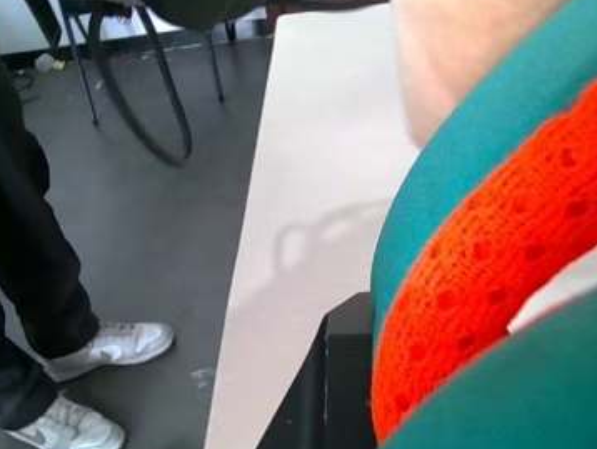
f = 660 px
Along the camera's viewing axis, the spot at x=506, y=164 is 0.059 m out.
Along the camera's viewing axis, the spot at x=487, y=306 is 0.059 m out.
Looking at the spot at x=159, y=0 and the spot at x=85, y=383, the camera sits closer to the spot at x=159, y=0.
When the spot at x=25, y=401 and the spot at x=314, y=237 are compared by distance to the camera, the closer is the spot at x=314, y=237.
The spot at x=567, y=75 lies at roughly 0.059 m from the camera.
